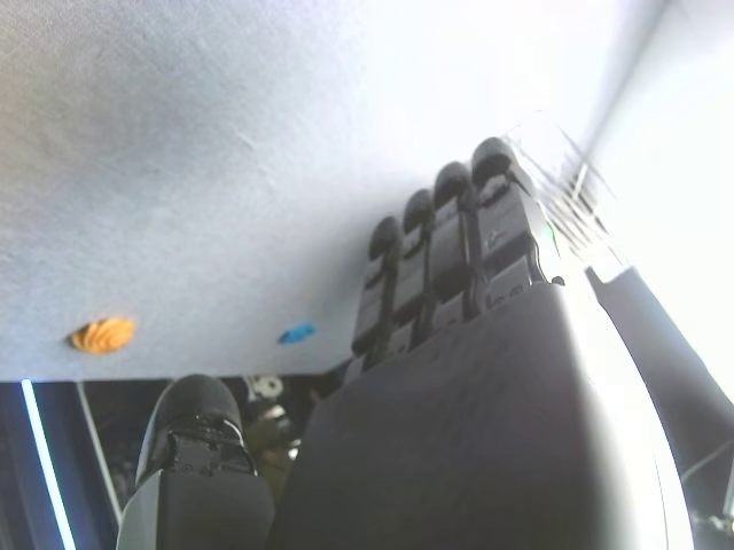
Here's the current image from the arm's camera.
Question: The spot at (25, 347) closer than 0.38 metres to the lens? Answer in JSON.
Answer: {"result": true}

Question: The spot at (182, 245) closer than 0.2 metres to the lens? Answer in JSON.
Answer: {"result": false}

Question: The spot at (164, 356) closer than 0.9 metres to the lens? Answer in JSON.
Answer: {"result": true}

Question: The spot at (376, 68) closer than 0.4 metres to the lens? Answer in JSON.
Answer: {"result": true}

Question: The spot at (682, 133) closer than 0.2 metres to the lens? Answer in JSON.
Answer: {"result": false}

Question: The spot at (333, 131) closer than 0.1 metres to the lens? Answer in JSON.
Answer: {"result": false}

